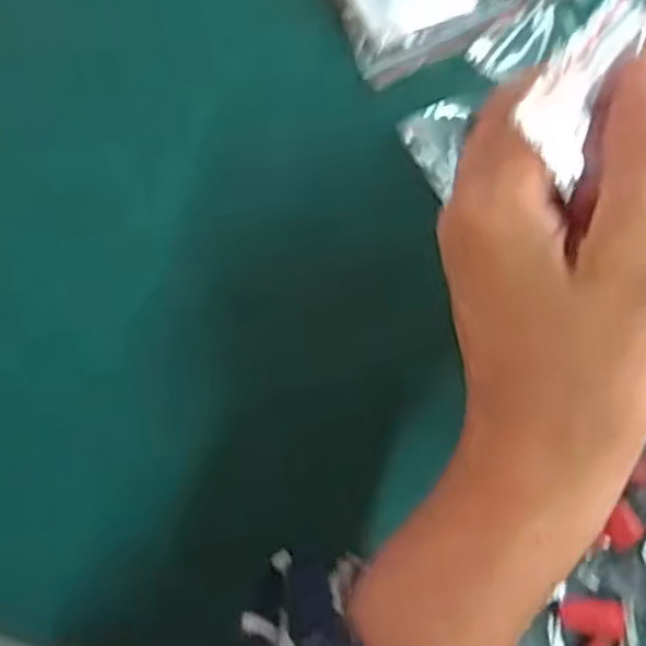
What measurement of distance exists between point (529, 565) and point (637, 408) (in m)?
0.047

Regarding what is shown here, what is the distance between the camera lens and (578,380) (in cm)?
19.5

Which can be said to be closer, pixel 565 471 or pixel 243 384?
pixel 565 471

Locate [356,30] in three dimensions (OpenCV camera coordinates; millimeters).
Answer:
(15, -134, 360)

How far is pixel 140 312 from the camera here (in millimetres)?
354

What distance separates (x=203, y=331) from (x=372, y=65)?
0.457 ft

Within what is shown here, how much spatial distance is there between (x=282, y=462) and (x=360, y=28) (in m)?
0.193

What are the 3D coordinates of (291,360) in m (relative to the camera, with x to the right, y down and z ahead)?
(-0.013, 0.015, 0.365)

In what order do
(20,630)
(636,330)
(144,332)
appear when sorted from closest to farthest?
(636,330) < (20,630) < (144,332)

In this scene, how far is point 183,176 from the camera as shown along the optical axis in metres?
0.359

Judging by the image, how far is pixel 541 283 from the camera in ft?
0.646

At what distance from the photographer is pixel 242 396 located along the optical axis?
14.19 inches

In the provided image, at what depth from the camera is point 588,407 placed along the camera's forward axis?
0.641 feet

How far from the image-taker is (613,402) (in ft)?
0.634

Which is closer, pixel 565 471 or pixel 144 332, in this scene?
pixel 565 471

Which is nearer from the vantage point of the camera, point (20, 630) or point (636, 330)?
point (636, 330)

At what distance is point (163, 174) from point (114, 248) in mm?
38

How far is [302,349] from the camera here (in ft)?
1.196

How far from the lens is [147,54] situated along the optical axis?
1.207 feet

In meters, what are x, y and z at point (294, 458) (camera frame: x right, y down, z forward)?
(-0.011, 0.054, 0.352)

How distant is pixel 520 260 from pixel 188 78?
0.727 feet

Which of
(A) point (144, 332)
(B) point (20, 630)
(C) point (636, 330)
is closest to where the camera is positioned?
(C) point (636, 330)

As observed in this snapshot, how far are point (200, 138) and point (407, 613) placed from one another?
22.5cm
